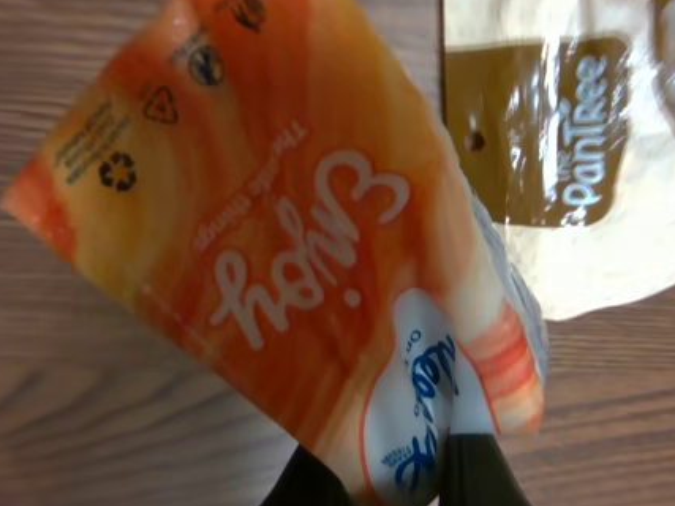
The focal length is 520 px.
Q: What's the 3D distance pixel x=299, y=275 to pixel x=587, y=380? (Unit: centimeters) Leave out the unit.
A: 21.7
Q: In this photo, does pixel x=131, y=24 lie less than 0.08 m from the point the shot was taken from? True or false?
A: False
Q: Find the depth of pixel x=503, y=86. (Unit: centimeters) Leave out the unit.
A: 19.1
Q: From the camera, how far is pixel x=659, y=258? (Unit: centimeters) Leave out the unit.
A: 21.0
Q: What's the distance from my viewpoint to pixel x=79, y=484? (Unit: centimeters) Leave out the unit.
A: 24.2
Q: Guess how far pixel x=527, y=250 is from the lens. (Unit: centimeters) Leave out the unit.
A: 20.4
